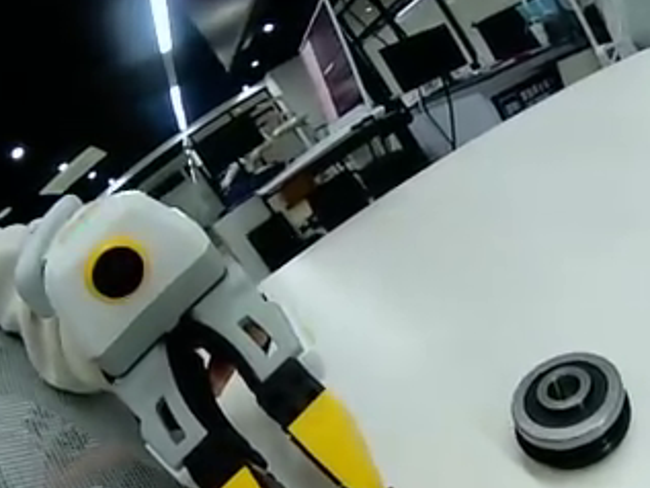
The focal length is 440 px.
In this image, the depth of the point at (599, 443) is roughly 11 centimetres.
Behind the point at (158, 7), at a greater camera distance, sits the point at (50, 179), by 163 centimetres.
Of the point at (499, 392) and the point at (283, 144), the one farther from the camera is the point at (283, 144).
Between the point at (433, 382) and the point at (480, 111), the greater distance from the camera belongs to the point at (480, 111).
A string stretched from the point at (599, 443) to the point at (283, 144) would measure 451 centimetres.
